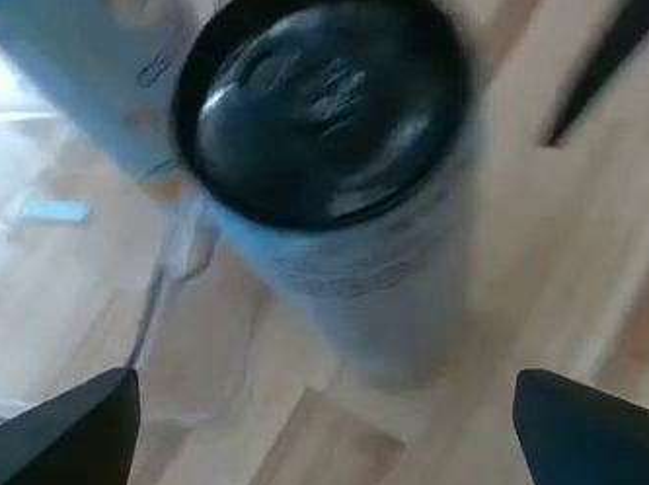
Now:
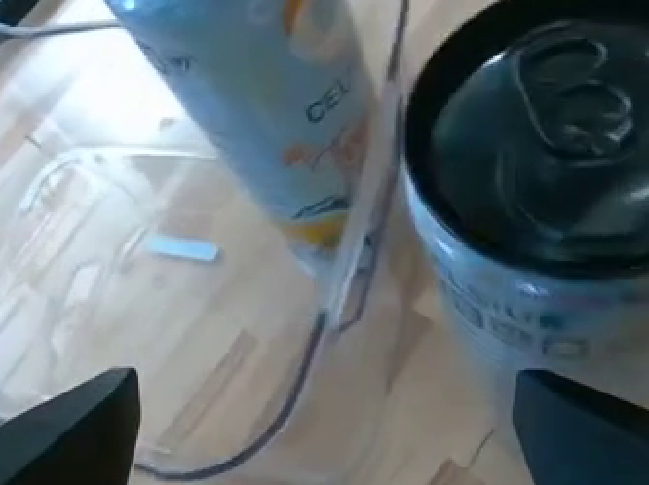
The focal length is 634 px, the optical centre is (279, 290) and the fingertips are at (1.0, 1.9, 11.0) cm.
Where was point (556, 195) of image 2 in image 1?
[315, 163]
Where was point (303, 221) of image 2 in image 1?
[157, 178]
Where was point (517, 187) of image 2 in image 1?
[281, 166]
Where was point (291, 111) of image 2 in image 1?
[123, 78]
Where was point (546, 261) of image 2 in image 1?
[321, 218]
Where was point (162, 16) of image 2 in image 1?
out of view
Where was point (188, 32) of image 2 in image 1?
[7, 4]
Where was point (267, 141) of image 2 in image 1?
[107, 107]
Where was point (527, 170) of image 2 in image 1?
[284, 151]
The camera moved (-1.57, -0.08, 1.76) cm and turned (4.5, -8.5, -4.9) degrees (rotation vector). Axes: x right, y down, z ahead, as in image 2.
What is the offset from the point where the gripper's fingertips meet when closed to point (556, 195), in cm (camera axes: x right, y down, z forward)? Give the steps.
Same point in image 1: (315, 163)
Lens distortion: small
Without the rotation = (315, 163) rotated by (-4.5, 8.5, 4.9) degrees = (419, 220)
Shift in x = 419 - 556 = -137 px
Pixels from centre = 419 - 279 = 140 px
Depth = (focal length × move right - pixels from centre × move ahead) / shift = (634 × (-1.57) - 140 × 1.76) / (-137) = (-995.38 - 246.4) / (-137) = -1241.78 / (-137) = 9.1 cm
Right of the camera = (x - centre x) × depth / focal length = (556 - 279) × 9.1 / 634 = 4.0 cm
Down from the camera = (y - centre y) × depth / focal length = (195 - 290) × 9.1 / 634 = -1.4 cm
Offset = (right, down, depth) - fingertips = (4.0, -1.4, 9.1) - (1.0, 1.9, 11.0) = (3.0, -3.3, -1.9) cm
Between the fingers? no
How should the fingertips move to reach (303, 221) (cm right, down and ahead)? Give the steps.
Same point in image 1: (157, 178)
Lens distortion: small
Without the rotation = (157, 178) rotated by (-4.5, 8.5, 4.9) degrees = (261, 224)
Shift in x = 261 - 303 = -42 px
Pixels from centre = 261 - 279 = -18 px
Depth = (focal length × move right - pixels from centre × move ahead) / shift = (634 × (-1.57) - (-18) × 1.76) / (-42) = (-995.38 - (-31.68)) / (-42) = -963.7 / (-42) = 22.9 cm
Right of the camera = (x - centre x) × depth / focal length = (303 - 279) × 22.9 / 634 = 0.9 cm
Down from the camera = (y - centre y) × depth / focal length = (221 - 290) × 22.9 / 634 = -2.5 cm
Offset = (right, down, depth) - fingertips = (0.9, -2.5, 22.9) - (1.0, 1.9, 11.0) = (-0.1, -4.4, 11.9) cm
Between the fingers? no
